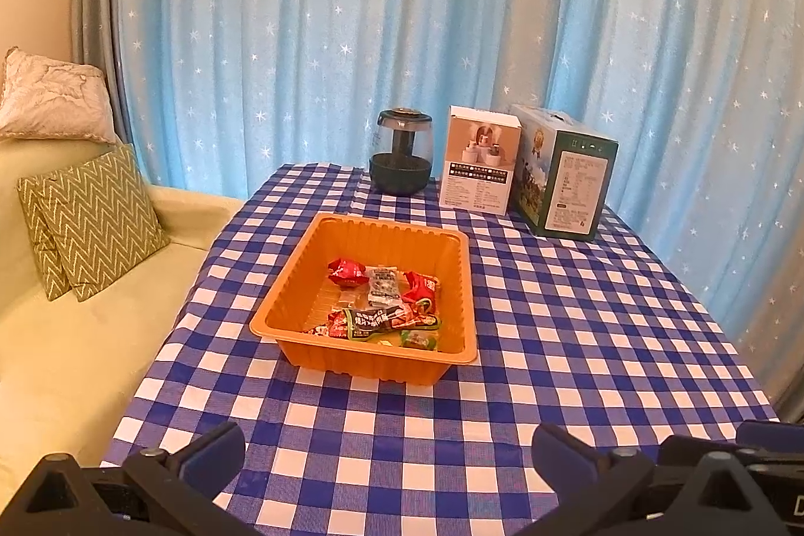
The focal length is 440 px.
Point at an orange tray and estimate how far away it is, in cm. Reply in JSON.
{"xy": [300, 298], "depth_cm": 50.4}
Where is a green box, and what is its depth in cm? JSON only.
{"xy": [565, 162], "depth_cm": 67.7}
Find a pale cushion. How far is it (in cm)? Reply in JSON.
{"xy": [48, 99], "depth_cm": 90.2}
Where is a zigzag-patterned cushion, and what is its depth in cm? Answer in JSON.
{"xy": [94, 205], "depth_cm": 102.2}
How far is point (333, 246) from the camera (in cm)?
61.2
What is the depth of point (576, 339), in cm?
53.5
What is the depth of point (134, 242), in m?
1.145
